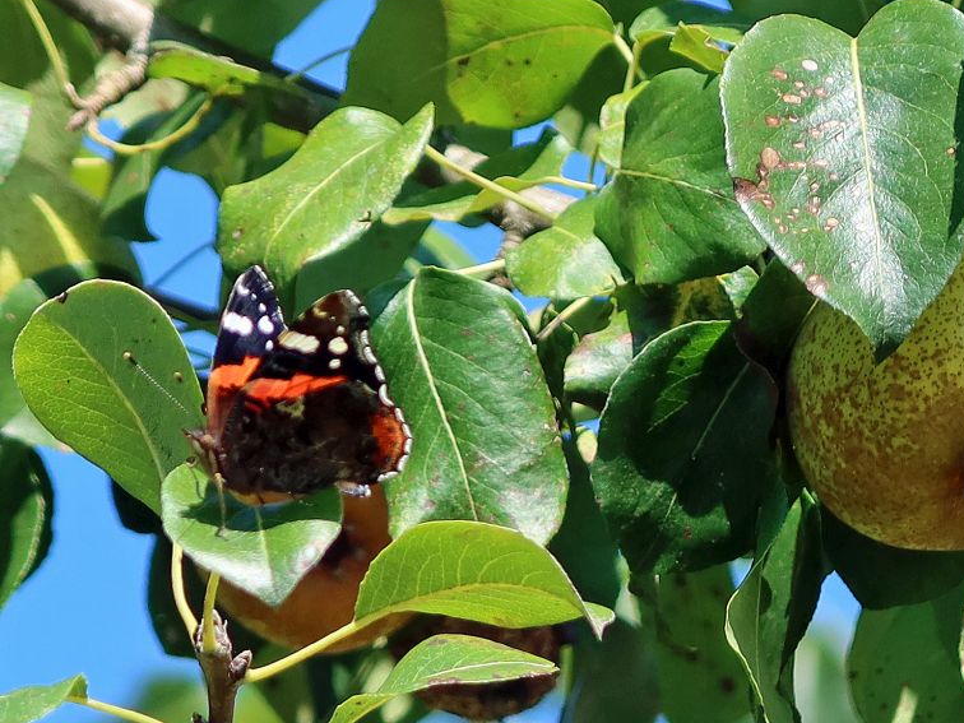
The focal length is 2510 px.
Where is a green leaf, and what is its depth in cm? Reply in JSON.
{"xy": [862, 153], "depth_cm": 36.9}
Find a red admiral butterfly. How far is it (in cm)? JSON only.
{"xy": [299, 397], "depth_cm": 42.3}
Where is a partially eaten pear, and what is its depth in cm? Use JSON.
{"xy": [946, 409], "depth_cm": 38.7}
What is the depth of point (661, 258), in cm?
39.3
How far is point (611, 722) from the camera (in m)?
0.52
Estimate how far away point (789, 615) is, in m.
0.41
